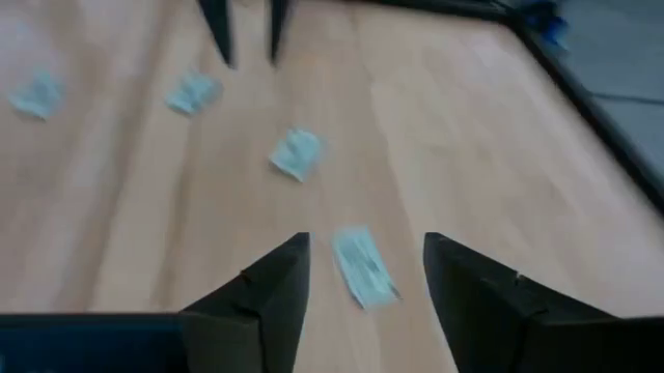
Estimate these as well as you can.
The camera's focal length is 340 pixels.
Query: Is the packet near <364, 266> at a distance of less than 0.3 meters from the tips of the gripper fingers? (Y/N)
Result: Y.
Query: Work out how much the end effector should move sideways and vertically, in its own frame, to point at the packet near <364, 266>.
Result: 0.013 meters to the right / 0.094 meters down.
